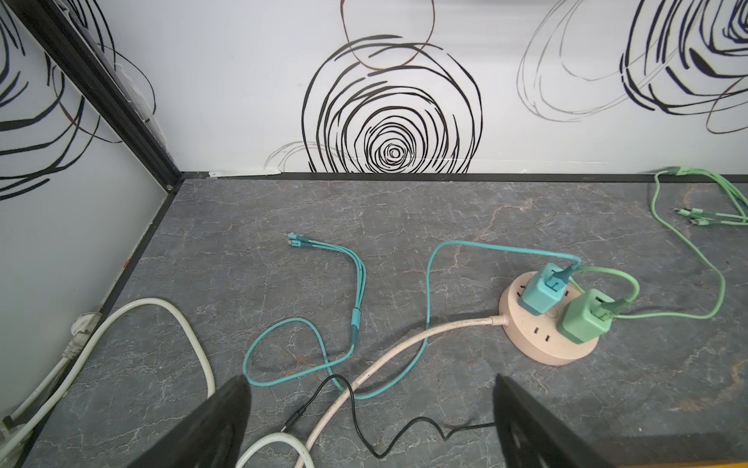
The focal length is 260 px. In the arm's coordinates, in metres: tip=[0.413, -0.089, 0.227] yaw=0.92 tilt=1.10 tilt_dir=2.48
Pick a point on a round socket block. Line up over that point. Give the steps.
Round socket block: at (542, 344)
Where the gripper would land: (366, 424)
Offset right in the picture ≈ 0.195 m
Offset up in the picture ≈ 0.066 m
Picture right, in the arm's axes = (cos(yaw), sin(yaw)) = (cos(0.92), sin(0.92)) = (0.606, 0.796)
Picture up, in the arm's axes = (-sin(yaw), cos(yaw)) = (-0.796, 0.606)
Move = offset right × picture right + offset up × picture up = 0.195 × (0.606, 0.796) + 0.066 × (-0.796, 0.606) = (0.066, 0.195) m
New position = tip + move = (0.413, -0.089) + (0.066, 0.195) = (0.479, 0.106) m
Length of the move = √(0.066² + 0.195²) = 0.206 m
Lined up before moving (within 0.02 m)? 0.206 ≥ 0.02, so no
